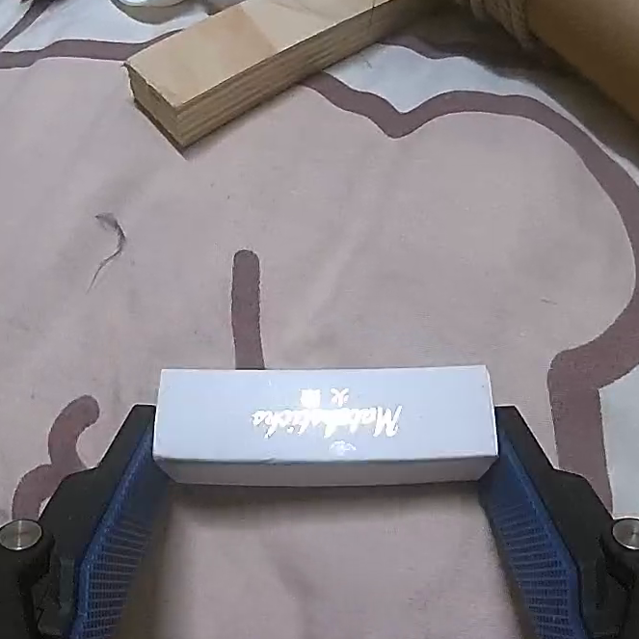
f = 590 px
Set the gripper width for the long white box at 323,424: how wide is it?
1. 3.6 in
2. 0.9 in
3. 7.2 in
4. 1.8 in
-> 2
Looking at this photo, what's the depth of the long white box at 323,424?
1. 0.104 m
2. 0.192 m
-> 1
